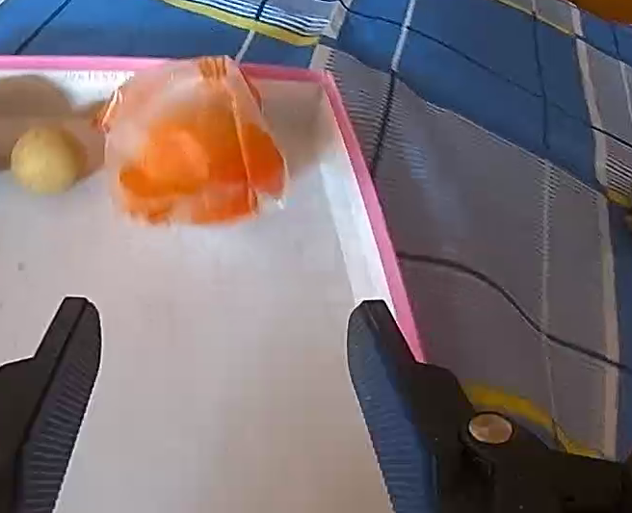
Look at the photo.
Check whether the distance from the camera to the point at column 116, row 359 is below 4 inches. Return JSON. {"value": false}
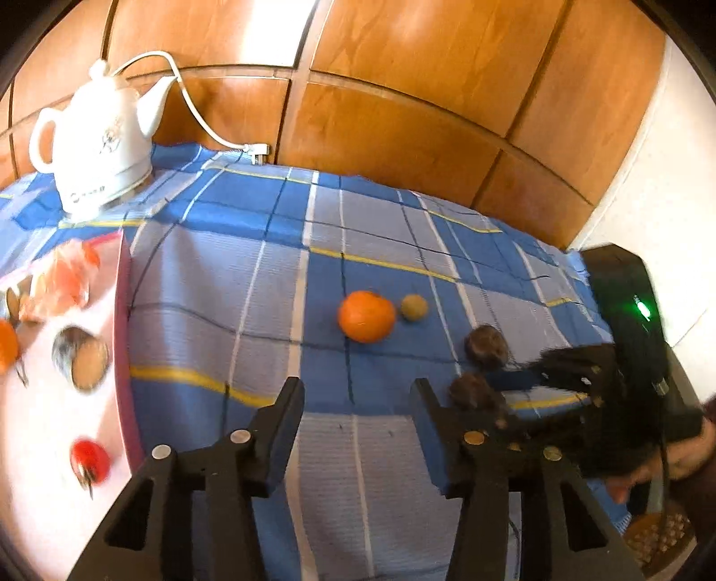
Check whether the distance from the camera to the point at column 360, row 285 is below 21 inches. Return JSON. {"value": true}
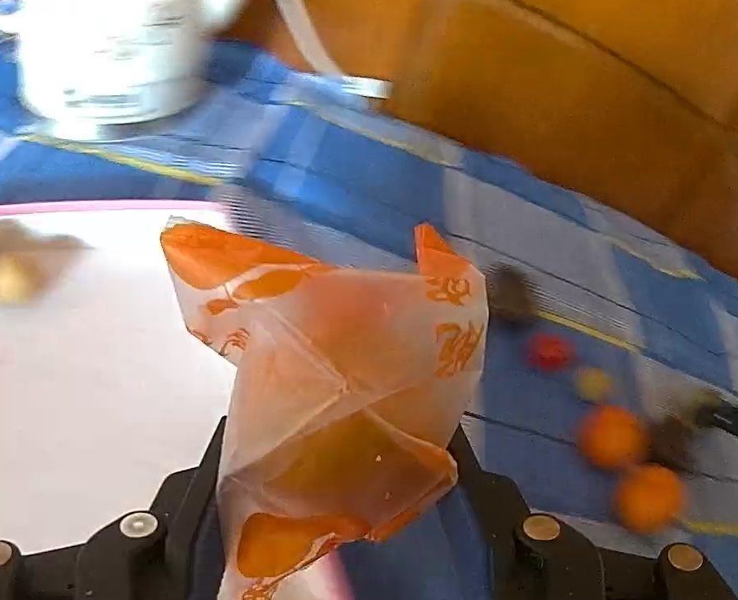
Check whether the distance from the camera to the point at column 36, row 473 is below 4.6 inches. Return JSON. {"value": false}
